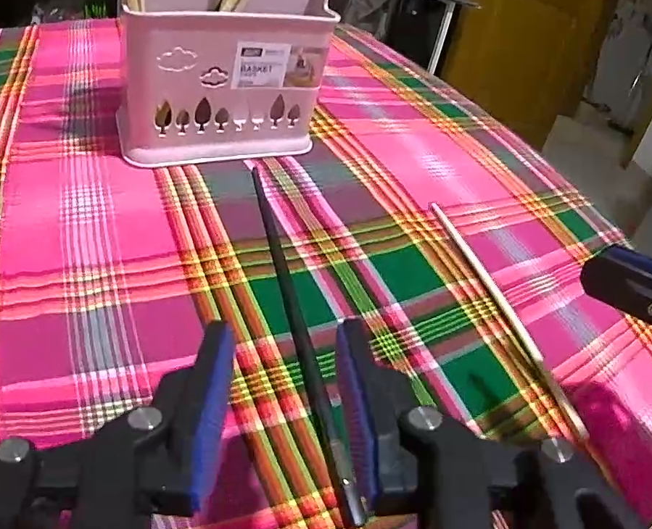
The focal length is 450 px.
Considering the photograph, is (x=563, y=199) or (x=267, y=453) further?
(x=563, y=199)

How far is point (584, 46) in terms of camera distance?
5.641 ft

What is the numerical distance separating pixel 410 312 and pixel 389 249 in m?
0.050

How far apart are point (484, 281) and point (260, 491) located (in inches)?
7.45

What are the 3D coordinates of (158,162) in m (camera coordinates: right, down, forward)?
(-0.115, -0.069, 0.286)

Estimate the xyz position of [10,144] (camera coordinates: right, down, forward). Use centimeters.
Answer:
(-23.5, -8.5, 26.3)

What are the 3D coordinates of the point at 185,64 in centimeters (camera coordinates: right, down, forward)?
(-8.6, -12.4, 24.7)

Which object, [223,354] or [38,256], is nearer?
[223,354]

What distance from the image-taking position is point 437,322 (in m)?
0.246

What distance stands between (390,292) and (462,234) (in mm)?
90

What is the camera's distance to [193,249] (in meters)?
0.241

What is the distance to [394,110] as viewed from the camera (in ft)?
1.448

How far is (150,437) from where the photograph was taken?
0.075 meters

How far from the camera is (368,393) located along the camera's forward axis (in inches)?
3.50

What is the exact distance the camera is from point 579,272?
1.027ft

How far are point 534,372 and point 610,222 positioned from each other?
24.6 cm

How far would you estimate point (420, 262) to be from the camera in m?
0.277

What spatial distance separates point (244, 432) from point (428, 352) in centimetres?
10.5

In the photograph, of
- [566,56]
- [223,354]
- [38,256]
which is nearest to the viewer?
[223,354]

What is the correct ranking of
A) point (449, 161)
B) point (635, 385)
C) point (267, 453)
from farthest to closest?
1. point (449, 161)
2. point (635, 385)
3. point (267, 453)

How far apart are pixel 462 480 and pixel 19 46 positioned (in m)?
0.581

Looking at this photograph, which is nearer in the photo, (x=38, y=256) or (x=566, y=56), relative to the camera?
(x=38, y=256)

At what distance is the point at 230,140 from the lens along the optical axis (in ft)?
1.004
